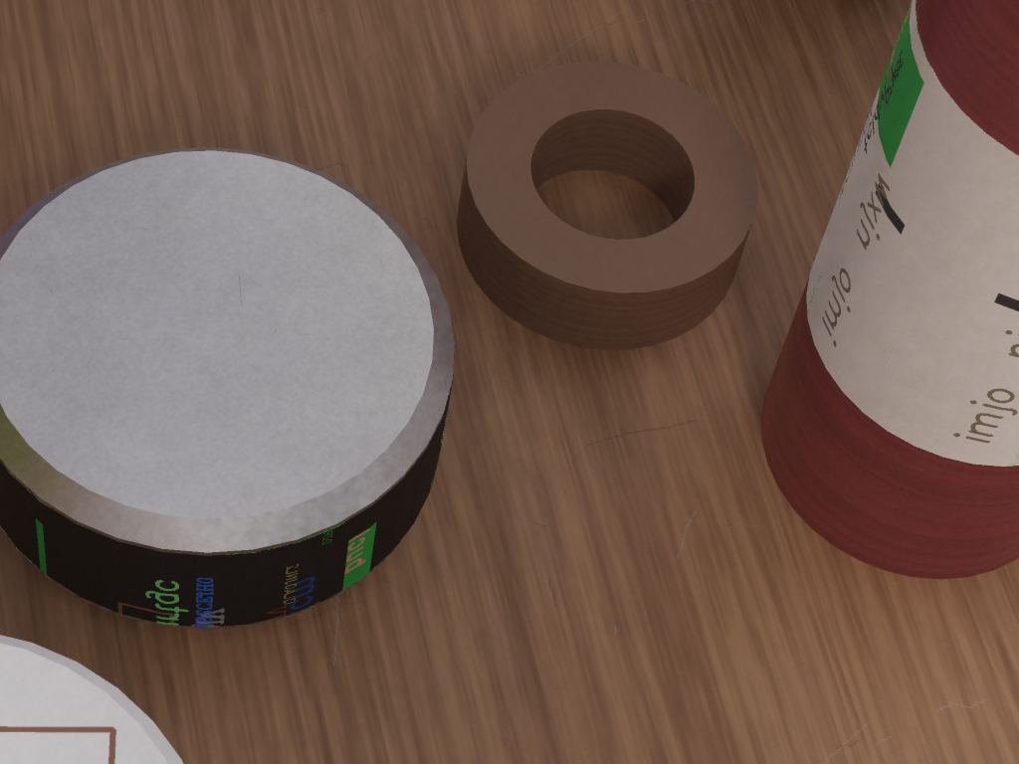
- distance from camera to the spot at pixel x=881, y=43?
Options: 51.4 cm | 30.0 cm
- 51.4 cm
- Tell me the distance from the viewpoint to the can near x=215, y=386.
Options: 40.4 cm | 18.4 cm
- 40.4 cm
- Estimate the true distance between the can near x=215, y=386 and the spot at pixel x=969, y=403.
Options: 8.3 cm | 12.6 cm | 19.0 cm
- 12.6 cm
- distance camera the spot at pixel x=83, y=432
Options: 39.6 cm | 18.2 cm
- 39.6 cm
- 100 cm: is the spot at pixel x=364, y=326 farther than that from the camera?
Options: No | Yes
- No
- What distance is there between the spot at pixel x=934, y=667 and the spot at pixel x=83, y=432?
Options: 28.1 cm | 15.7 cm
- 15.7 cm
